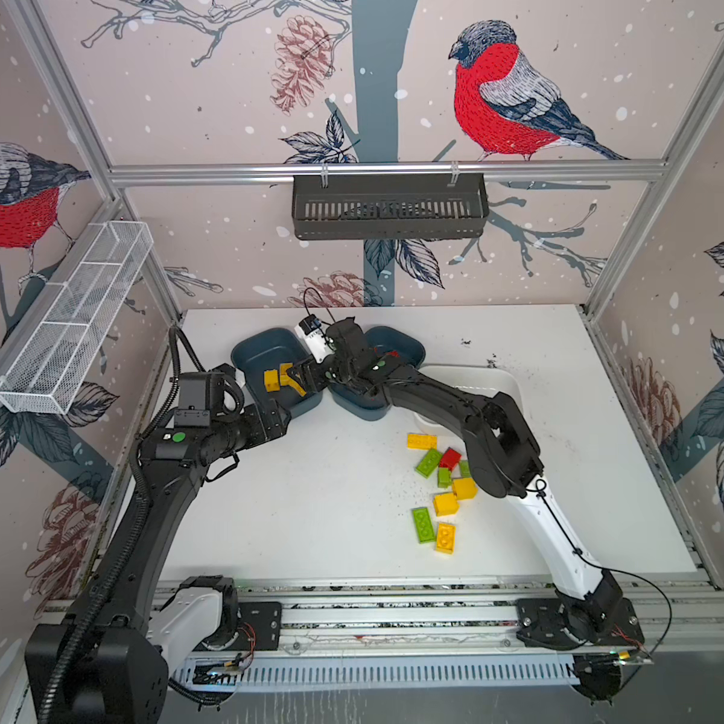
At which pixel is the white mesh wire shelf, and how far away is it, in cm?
(75, 314), 81.0 cm
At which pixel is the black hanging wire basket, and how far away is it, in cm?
(324, 207), 97.4 cm
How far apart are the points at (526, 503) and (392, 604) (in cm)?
33.1
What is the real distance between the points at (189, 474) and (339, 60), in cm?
78.4
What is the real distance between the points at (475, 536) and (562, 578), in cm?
20.9
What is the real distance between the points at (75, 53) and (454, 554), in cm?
115.6
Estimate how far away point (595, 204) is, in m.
1.052
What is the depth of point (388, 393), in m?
0.746
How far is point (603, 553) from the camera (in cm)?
82.5
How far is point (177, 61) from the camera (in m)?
0.834
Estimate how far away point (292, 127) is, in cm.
92.5
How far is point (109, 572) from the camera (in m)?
0.425
